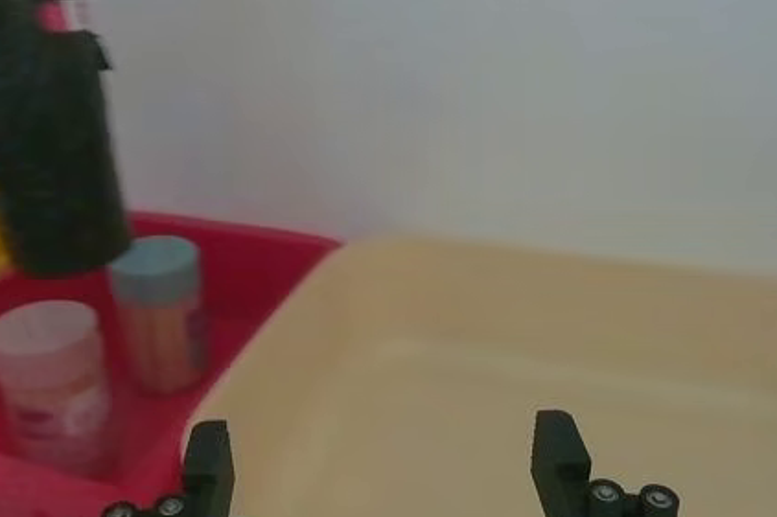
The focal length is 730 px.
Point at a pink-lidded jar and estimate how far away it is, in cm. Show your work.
Pixel: (46, 361)
Opposite edges: (4, 400), (107, 381)
Size in the image = √((107 - 4)² + (400 - 381)²) = 105 px
Real size ≈ 4.7 cm
Distance from the camera = focal length × real size / size in the image = 730 × 4.7 / 105 = 32.7 cm
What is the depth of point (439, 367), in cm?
44.4
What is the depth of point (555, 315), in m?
0.435
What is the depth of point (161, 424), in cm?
39.5
